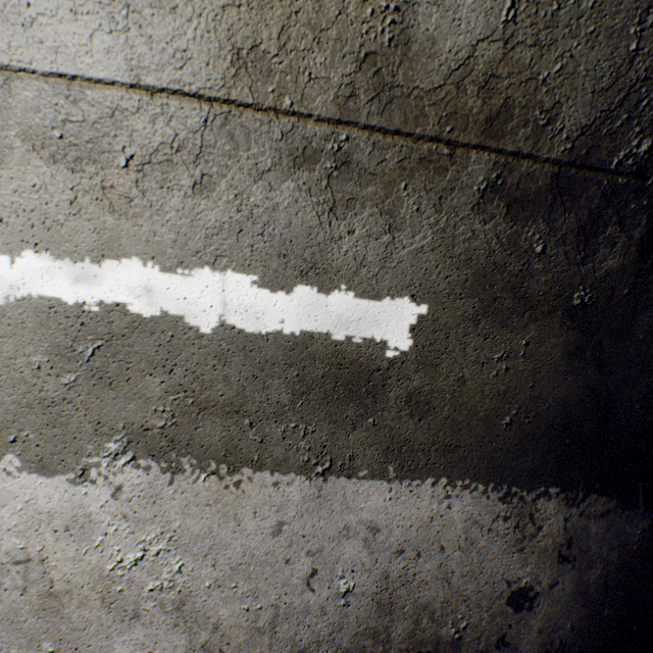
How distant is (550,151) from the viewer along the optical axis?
0.82 m

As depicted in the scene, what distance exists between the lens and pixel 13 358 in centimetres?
84

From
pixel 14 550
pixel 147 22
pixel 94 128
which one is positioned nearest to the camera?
pixel 147 22

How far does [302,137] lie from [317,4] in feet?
0.83

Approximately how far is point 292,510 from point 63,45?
125 cm

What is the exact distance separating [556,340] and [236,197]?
0.95m

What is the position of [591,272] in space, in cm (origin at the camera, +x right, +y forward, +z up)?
(73, 90, 15)

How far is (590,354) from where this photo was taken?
94 cm

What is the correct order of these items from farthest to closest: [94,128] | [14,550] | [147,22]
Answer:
[14,550], [94,128], [147,22]

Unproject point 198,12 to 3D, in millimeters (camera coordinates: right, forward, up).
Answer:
(-271, 692, 665)

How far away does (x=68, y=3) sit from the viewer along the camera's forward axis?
0.69m

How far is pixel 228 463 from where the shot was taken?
894mm

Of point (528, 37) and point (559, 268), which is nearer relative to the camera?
point (528, 37)

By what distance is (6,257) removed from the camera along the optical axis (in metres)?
0.81

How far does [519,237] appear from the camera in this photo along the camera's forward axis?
868 millimetres

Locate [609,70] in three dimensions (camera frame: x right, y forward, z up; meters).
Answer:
(0.66, 0.76, 0.60)

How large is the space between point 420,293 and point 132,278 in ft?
2.44

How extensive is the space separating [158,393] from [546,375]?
108cm

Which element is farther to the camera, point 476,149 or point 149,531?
point 149,531

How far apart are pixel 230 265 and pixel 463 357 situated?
2.23ft

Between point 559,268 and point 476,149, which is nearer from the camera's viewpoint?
point 476,149

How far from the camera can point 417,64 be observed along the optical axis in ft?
2.43

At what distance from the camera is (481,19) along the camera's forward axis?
0.72 metres
